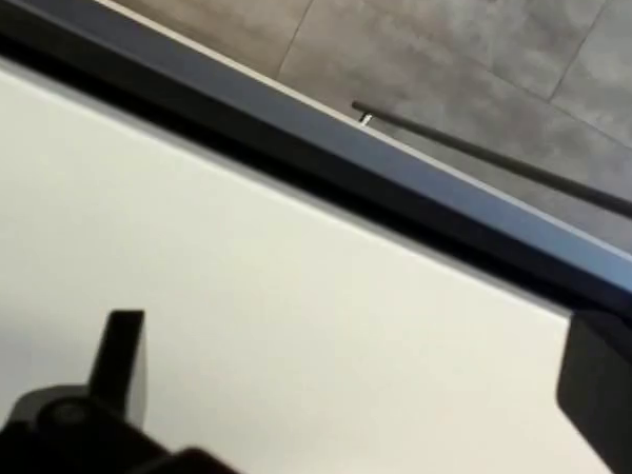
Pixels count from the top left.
depth at point column 583, row 50: 140.7 centimeters
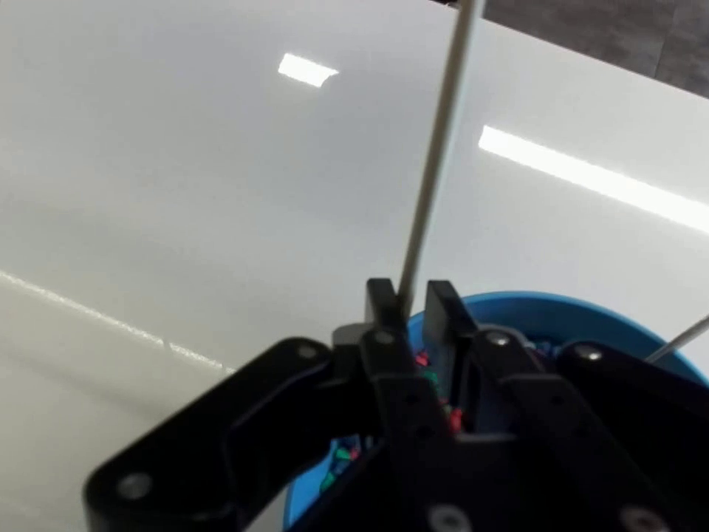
depth at point column 18, row 372: 24.6 centimeters
